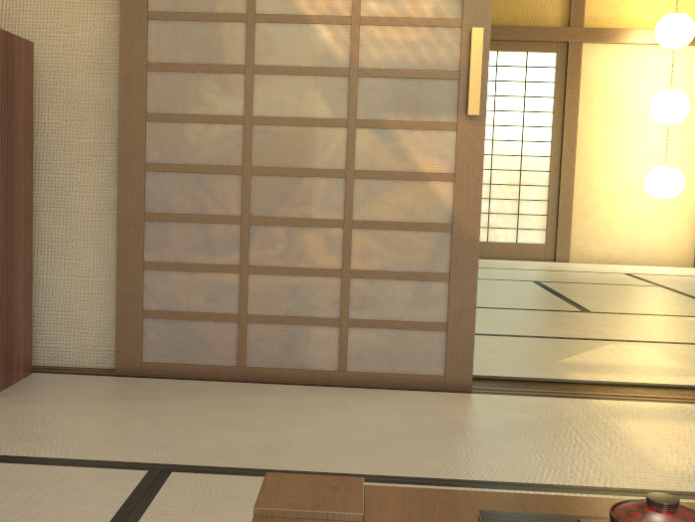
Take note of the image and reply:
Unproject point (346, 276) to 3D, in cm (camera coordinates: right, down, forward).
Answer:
(0, 6, 320)

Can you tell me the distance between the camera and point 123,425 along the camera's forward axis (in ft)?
8.46

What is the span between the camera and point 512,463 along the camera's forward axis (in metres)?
2.38

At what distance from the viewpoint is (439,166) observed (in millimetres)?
3170

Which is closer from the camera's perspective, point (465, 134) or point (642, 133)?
point (465, 134)

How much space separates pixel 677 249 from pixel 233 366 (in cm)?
705

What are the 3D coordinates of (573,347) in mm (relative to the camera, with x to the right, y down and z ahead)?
(1060, 407, 4189)

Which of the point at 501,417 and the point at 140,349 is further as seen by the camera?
the point at 140,349

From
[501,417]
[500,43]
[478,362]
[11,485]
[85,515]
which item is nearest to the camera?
[85,515]

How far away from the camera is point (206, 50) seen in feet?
10.3

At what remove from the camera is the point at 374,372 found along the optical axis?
3.24 metres

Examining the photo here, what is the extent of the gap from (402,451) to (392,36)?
4.90 feet

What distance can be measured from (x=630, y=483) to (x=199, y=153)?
1.83 metres

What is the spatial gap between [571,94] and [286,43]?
642 cm

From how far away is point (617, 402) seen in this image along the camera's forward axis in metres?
3.13

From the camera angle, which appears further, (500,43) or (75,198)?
(500,43)

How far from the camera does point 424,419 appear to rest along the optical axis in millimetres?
2795

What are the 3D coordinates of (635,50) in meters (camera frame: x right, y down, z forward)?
(2.90, -2.12, 9.00)

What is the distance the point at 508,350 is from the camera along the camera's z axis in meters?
4.04

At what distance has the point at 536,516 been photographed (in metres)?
1.06

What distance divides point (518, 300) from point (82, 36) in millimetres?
3521

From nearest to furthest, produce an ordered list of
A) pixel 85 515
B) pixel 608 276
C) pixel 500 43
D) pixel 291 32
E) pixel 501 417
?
pixel 85 515, pixel 501 417, pixel 291 32, pixel 608 276, pixel 500 43

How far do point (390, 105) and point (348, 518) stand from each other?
7.52 feet
